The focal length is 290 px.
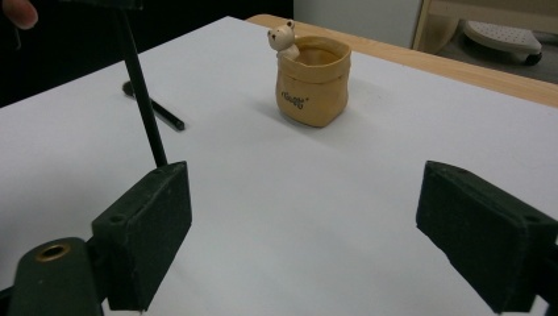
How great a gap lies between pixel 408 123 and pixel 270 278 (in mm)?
227

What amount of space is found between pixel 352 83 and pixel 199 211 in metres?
0.261

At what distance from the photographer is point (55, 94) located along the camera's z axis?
17.45 inches

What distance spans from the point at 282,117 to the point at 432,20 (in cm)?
138.8

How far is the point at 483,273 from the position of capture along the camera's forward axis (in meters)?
0.075

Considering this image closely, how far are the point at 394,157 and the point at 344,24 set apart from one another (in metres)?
1.389

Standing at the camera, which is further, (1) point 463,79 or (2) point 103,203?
(1) point 463,79

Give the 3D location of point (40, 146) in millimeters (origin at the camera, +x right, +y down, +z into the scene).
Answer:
(-294, -13, 350)

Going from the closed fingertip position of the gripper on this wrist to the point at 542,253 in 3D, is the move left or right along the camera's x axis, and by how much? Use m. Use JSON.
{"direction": "right", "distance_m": 0.051}

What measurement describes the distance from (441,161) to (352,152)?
8.5cm

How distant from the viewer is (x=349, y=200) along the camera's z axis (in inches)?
9.97

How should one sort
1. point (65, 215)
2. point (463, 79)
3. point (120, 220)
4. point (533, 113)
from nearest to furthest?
point (120, 220), point (65, 215), point (533, 113), point (463, 79)

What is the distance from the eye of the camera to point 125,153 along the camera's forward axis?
1.074ft

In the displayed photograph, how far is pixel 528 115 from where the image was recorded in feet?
1.022

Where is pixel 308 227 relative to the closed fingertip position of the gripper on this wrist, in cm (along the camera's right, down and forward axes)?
(1.6, 5.1, 12.6)

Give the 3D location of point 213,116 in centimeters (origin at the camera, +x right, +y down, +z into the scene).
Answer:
(-8.2, -5.2, 36.2)

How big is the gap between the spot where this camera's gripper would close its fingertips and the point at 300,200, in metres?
0.149

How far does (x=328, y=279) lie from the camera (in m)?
0.206

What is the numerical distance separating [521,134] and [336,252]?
238 millimetres

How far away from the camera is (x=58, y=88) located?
45.7 cm

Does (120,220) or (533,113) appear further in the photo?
(533,113)

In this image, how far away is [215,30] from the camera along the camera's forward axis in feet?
1.879

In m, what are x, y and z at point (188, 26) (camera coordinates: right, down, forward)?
(-0.350, -0.510, 1.111)

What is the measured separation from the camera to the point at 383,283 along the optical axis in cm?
20.1

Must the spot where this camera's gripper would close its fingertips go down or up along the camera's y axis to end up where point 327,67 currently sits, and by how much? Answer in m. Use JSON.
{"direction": "up", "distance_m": 0.093}

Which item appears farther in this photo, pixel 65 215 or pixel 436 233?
pixel 65 215

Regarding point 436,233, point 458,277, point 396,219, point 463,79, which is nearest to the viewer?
point 436,233
